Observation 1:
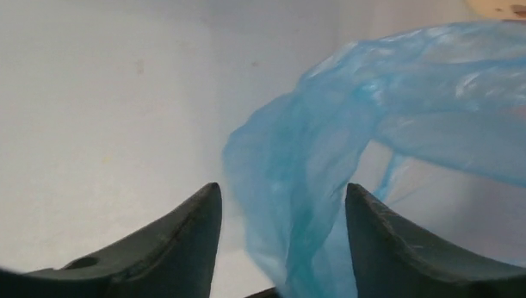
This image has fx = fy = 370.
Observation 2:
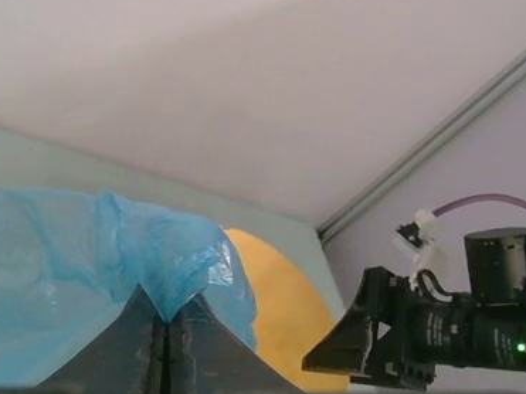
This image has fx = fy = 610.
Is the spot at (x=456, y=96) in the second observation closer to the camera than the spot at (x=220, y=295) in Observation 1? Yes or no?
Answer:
no
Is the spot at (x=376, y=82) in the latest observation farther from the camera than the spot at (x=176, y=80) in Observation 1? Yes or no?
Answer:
yes
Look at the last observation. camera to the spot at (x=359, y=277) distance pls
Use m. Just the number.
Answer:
1.239
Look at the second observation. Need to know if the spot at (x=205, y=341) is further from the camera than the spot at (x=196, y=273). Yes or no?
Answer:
no
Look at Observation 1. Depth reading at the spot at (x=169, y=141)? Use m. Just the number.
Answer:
0.312
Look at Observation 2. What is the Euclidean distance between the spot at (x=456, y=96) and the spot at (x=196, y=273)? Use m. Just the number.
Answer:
1.073
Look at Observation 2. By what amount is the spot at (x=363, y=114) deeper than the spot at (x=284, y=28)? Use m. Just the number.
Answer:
0.192
